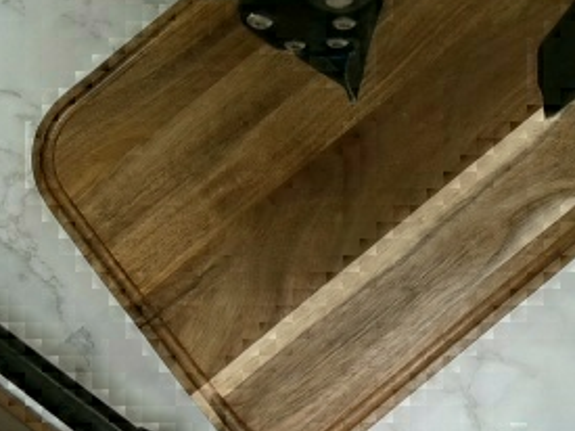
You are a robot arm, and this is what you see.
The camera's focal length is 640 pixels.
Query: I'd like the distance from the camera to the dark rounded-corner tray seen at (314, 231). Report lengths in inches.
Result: 17.2 inches, roughly.
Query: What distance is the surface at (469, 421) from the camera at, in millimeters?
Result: The camera is 421 millimeters from the surface at (469, 421).
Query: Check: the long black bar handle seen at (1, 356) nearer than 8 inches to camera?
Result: No
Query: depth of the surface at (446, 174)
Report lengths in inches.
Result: About 17.0 inches.
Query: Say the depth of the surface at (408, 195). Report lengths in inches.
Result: That's 17.0 inches.
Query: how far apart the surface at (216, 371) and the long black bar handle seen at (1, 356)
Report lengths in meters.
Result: The distance is about 0.129 meters.
